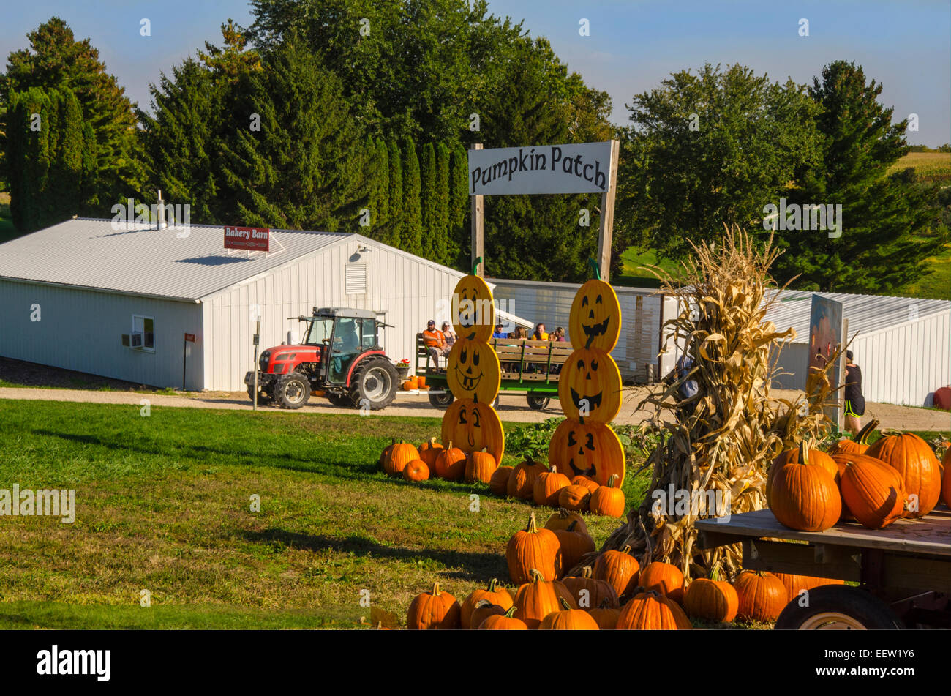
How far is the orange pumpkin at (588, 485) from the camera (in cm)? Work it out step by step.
Edge pixels: (573, 477), (597, 488)
Real size ≈ 31.6 cm
Size in pixels = √((597 - 573)² + (488 - 477)²) = 26 px
Focal length ≈ 970 px
Distance = focal length · real size / size in pixels = 970 · 31.6 / 26 = 1178.9 cm
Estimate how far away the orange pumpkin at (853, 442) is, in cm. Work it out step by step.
Edge pixels: (829, 453), (879, 421)
Real size ≈ 41.1 cm
Size in pixels = √((879 - 829)² + (453 - 421)²) = 59 px
Distance = focal length · real size / size in pixels = 970 · 41.1 / 59 = 675.7 cm
